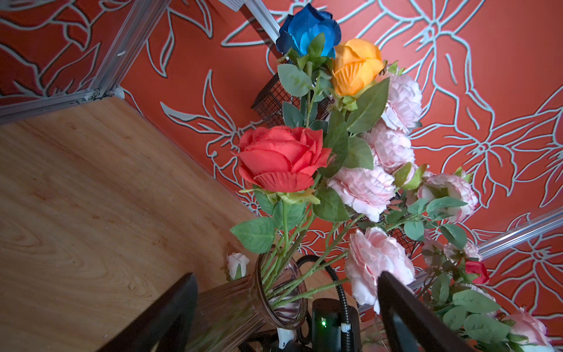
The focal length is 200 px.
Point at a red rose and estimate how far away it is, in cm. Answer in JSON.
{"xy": [282, 154], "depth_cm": 15.1}
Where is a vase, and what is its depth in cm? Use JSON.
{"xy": [233, 311], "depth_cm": 26.2}
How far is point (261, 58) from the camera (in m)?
0.48
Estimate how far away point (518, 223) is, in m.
0.70
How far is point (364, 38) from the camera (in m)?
0.46
